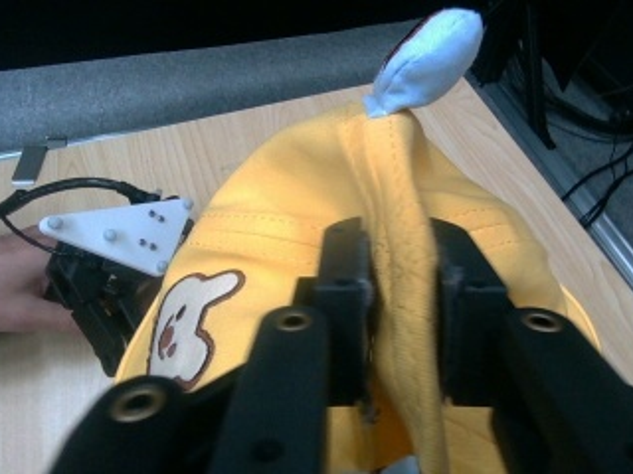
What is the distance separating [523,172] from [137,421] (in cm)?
50.6

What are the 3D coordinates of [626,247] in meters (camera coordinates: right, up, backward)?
(0.870, -0.030, -1.137)

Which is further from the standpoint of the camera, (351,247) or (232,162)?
(232,162)

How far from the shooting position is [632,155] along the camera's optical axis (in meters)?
1.329

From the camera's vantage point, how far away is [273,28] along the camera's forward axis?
4.651 feet

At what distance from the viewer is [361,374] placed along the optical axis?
0.080 metres

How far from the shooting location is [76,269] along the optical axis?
0.288 m

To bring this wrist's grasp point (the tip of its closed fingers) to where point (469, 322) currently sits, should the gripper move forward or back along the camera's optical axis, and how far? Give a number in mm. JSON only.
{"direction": "back", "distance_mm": 37}

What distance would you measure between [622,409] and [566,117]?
164.4cm

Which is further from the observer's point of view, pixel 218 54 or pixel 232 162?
pixel 218 54

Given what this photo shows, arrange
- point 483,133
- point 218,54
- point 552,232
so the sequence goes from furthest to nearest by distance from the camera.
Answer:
1. point 218,54
2. point 483,133
3. point 552,232

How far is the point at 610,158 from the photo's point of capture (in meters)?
1.316

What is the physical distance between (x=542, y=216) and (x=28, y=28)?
1426 millimetres

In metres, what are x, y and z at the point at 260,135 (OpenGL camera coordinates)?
(-0.063, 0.115, -0.492)

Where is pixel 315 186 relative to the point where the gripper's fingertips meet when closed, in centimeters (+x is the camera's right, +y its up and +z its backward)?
(-1.8, 2.2, -2.4)

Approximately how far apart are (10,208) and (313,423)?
13.86 inches

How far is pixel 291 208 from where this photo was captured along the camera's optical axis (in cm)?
13.9

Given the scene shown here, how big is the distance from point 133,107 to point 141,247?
3.999ft

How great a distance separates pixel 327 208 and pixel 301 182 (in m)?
0.014

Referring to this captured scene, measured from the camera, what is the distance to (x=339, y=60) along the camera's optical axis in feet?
4.858

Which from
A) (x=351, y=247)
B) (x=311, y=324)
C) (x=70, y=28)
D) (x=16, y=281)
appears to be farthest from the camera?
(x=70, y=28)

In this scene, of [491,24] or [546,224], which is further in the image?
[491,24]

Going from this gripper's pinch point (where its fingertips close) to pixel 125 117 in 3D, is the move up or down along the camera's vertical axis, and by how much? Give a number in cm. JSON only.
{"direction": "up", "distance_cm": 36.2}

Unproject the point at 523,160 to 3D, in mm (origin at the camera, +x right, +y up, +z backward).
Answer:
(243, 90, -487)

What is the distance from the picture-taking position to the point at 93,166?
46.0cm

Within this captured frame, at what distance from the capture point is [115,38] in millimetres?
1320

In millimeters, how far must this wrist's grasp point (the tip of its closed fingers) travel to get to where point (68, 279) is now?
254
